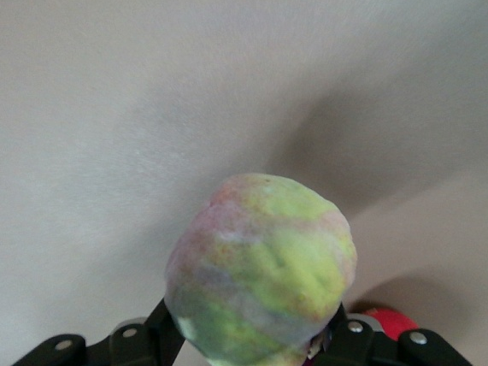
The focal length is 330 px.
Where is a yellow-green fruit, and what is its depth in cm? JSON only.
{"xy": [261, 270], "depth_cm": 11.2}
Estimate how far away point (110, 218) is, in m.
0.227
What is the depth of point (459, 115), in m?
0.176
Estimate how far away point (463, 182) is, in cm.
19.0
